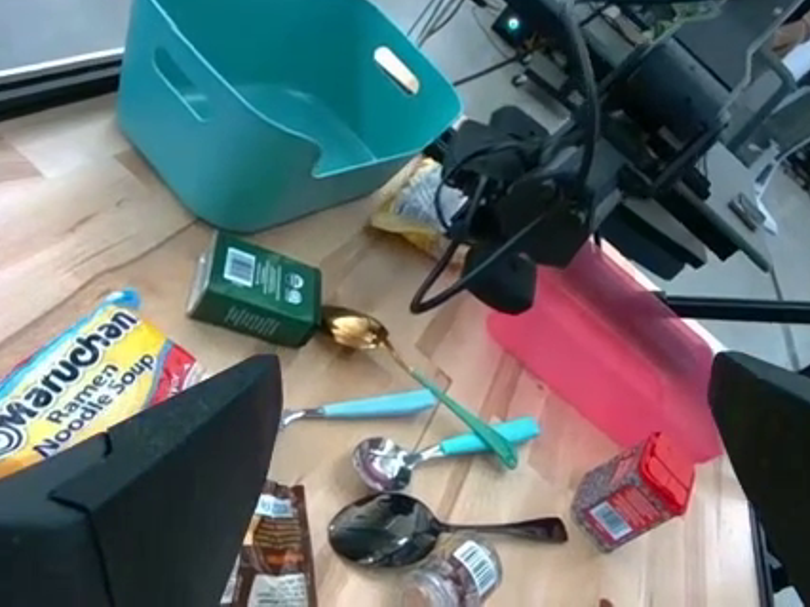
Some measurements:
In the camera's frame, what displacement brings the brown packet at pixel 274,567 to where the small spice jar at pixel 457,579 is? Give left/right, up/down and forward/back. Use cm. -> right 9.3, down 2.5 and forward 3.9
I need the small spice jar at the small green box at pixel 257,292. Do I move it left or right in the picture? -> left
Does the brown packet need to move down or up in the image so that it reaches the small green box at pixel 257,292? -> up
